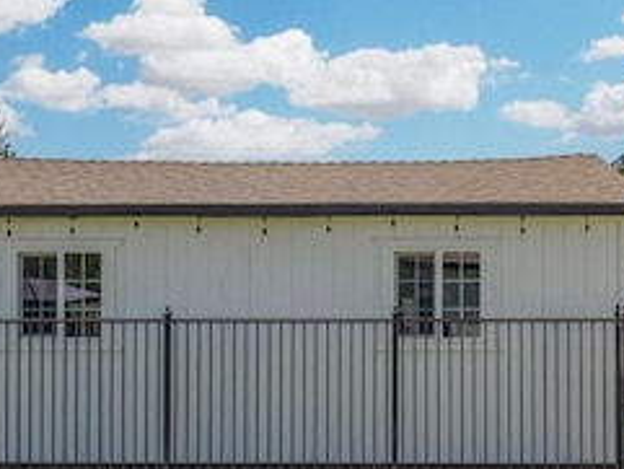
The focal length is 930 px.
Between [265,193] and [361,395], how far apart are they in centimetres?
265

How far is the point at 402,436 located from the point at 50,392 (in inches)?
155

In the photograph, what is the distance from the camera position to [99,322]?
388 inches

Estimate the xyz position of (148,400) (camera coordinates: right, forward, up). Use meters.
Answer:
(-1.77, 10.38, -1.84)

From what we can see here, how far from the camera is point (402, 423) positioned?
10.0 meters

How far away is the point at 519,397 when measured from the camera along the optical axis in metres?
9.85

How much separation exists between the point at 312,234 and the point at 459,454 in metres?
2.92

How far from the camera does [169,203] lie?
10.5 metres

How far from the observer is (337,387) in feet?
33.5

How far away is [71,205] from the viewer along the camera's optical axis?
10529 mm

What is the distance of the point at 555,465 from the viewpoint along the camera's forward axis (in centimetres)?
966

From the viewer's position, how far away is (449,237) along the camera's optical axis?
33.5ft

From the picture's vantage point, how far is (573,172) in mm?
11515

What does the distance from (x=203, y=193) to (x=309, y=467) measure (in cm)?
342

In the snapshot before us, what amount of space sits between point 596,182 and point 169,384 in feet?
17.5

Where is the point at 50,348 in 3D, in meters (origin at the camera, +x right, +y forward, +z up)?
(-2.85, 10.61, -1.28)

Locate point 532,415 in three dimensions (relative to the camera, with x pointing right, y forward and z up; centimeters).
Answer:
(240, 983, -197)

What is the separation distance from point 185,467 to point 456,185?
14.8 feet
